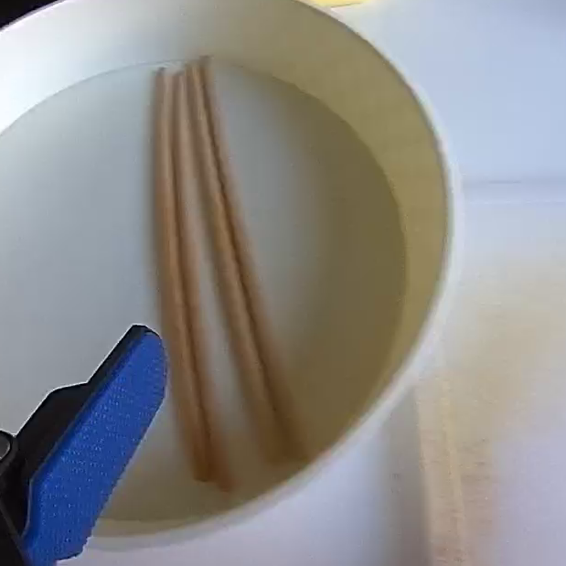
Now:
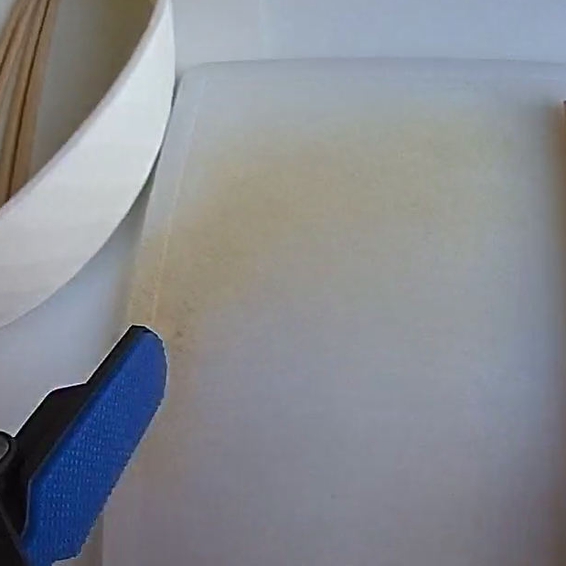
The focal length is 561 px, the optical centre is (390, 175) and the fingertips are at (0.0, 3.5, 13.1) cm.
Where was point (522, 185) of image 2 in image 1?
out of view
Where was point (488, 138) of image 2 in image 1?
out of view
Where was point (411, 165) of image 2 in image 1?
out of view
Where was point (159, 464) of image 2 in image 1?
out of view
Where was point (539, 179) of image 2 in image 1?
out of view
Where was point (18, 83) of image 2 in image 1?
[209, 194]
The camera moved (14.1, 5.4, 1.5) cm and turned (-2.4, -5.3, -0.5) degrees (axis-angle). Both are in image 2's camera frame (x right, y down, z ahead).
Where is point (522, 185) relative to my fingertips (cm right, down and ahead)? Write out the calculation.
Match in image 1: out of view, so can't triangulate
Depth ≈ 24.9 cm
Right of the camera = (x − centre x) × depth ÷ focal length = (522 − 390) × 24.9 ÷ 561 = 5.9 cm
Down from the camera = (y − centre y) × depth ÷ focal length = (185 − 175) × 24.9 ÷ 561 = 0.4 cm
From the fingertips = (right, down, depth) − fingertips = (5.9, 0.4, 24.9) − (0.0, 3.5, 13.1) = (5.9, -3.1, 11.8) cm
Between the fingers? no
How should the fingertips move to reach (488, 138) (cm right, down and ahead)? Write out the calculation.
Match in image 1: out of view, so can't triangulate
Depth ≈ 26.4 cm
Right of the camera = (x − centre x) × depth ÷ focal length = (488 − 390) × 26.4 ÷ 561 = 4.6 cm
Down from the camera = (y − centre y) × depth ÷ focal length = (138 − 175) × 26.4 ÷ 561 = -1.7 cm
From the fingertips = (right, down, depth) − fingertips = (4.6, -1.7, 26.4) − (0.0, 3.5, 13.1) = (4.6, -5.2, 13.3) cm
Between the fingers? no
